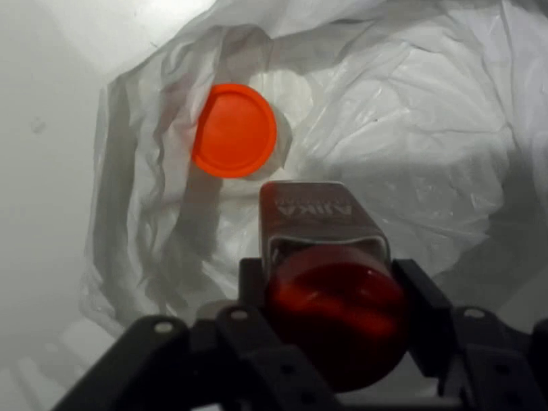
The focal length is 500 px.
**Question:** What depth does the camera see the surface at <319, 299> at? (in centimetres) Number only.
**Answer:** 14.3

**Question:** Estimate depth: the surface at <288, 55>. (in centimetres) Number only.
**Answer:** 30.5

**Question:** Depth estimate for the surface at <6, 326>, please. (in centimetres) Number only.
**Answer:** 35.9

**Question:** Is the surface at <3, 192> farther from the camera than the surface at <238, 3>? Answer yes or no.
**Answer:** Yes.

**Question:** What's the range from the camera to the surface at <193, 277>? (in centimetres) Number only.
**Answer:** 32.9

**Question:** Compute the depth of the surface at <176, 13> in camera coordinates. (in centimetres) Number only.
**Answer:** 30.1

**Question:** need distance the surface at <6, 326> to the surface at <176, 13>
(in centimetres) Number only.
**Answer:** 25.8

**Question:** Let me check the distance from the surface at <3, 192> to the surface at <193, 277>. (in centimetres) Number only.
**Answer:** 14.5

